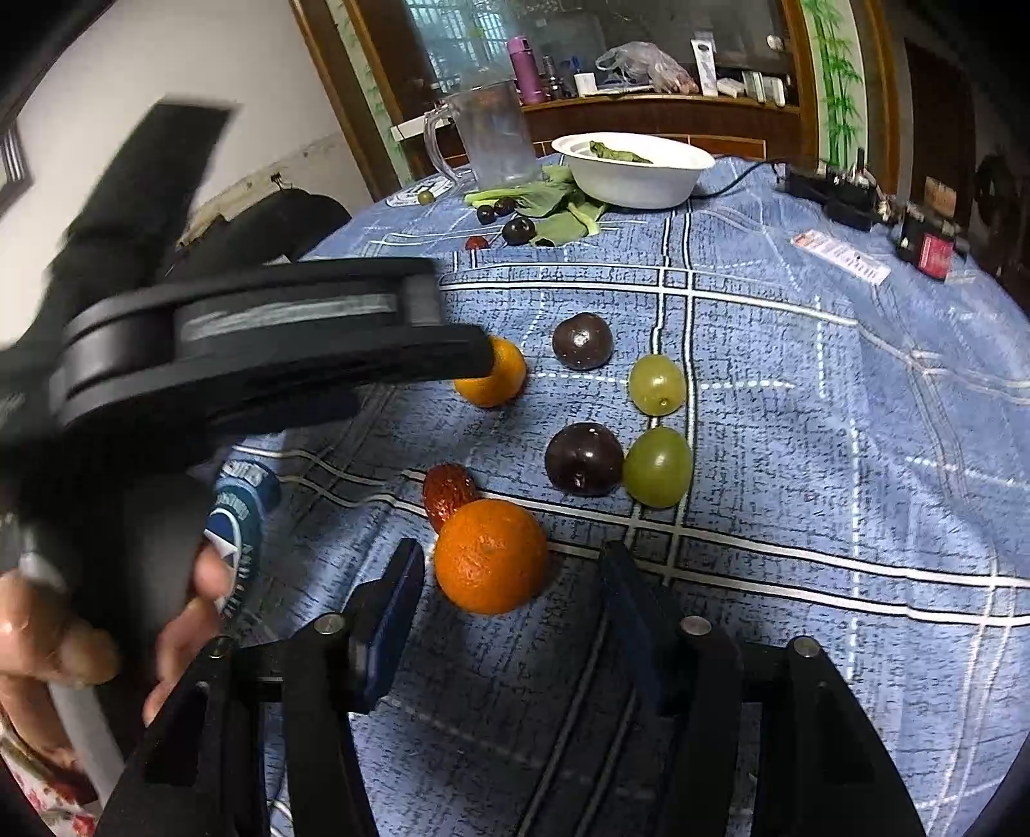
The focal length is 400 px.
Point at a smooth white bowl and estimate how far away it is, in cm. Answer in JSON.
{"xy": [663, 184], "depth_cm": 25.4}
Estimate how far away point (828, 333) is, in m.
0.144
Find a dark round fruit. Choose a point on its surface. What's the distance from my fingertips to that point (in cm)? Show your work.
Where the fingertips would meet: pixel (512, 552), depth: about 12.9 cm
Dark round fruit: pixel (584, 454), depth: about 13.1 cm
Ahead = object depth - fingertip depth = 13.1 - 12.9 = 0.2 cm
Right of the fingertips: about 2.4 cm
Down from the fingertips: about -3.3 cm
Straight-line distance = sqrt(ahead^2 + right^2 + down^2) = sqrt(0.2^2 + 2.4^2 + (-3.3)^2) = 4.1 cm
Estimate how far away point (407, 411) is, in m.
0.196
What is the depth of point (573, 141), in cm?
30.5
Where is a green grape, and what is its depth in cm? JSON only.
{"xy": [660, 460], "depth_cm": 12.0}
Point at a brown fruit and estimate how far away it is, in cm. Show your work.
Position in the image: (449, 487)
Edge pixels: (425, 508), (467, 472)
Span in the image = sqrt((467 - 425)^2 + (508 - 472)^2) = 55 px
Actual span: about 2.1 cm
Depth = focal length * actual span / span in the image = 400 * 2.1 / 55 = 15.3 cm
